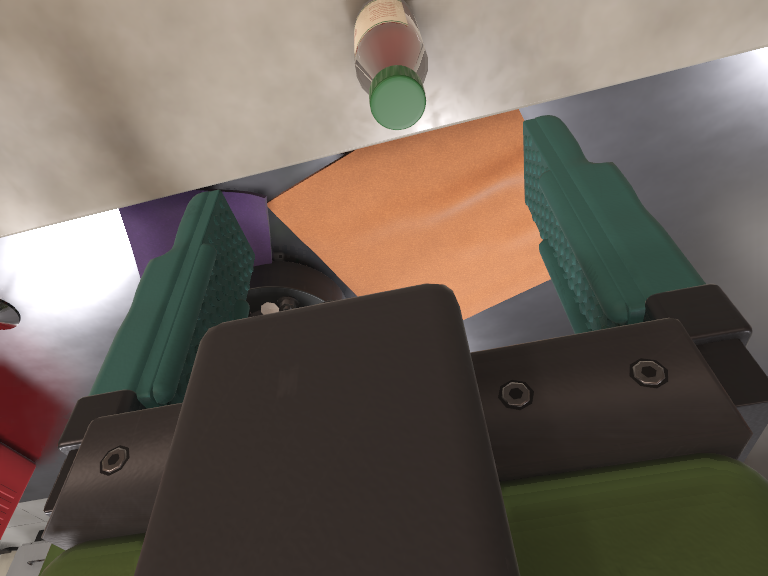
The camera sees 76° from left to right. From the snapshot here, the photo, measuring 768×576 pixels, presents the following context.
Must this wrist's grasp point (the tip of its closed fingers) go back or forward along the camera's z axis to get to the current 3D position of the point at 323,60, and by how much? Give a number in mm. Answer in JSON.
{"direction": "forward", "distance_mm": 243}

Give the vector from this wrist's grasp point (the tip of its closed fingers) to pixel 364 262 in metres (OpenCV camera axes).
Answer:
(-0.021, -0.001, 0.440)

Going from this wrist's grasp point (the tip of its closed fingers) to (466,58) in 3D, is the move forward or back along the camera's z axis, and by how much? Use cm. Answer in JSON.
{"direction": "forward", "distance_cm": 24.8}

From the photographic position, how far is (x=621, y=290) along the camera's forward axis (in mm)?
90

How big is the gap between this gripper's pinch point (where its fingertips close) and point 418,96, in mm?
147

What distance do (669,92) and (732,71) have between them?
2.20 inches

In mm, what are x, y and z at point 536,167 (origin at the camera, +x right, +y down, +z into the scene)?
(41, -32, 132)

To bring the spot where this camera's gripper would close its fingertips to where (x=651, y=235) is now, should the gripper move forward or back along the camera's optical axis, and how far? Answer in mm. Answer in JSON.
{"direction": "back", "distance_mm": 58}

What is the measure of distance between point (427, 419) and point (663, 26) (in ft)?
1.535

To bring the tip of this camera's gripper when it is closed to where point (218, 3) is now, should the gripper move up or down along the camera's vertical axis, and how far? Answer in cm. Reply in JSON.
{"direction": "up", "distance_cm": 18.2}

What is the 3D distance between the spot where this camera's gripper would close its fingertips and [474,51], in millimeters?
303

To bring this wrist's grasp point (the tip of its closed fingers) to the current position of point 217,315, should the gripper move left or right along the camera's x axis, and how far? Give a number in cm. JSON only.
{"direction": "left", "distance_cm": 4.3}

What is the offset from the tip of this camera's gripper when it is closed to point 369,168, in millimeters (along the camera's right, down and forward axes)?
(-13, -93, 352)

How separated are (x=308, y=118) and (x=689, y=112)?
373 mm

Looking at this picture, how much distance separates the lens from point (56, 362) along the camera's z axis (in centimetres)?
70.1

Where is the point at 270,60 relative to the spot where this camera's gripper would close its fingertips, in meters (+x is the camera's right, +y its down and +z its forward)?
(-0.089, -0.153, 0.241)

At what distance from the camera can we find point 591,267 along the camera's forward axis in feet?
0.318

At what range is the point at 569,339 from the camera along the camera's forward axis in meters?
0.073

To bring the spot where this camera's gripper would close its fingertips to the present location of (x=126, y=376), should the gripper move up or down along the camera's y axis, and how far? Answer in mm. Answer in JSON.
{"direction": "down", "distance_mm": 48}

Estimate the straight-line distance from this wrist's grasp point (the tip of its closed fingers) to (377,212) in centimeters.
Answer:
39.3
